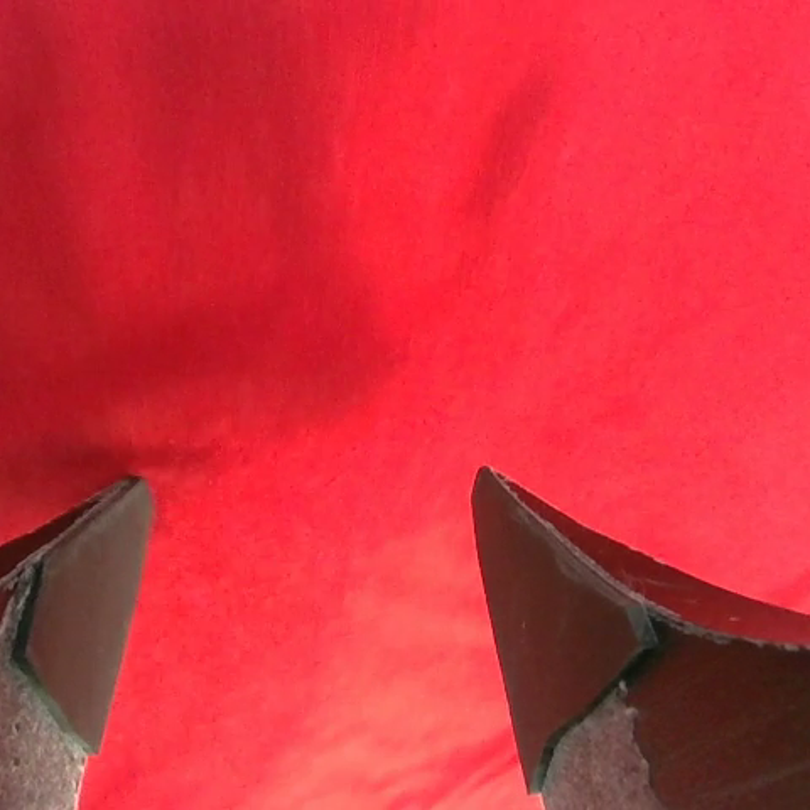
Prompt: Would the red cloth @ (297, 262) remain out ahead of the end effector after it moves 10 millimeters forward? (yes/no)
Response: yes

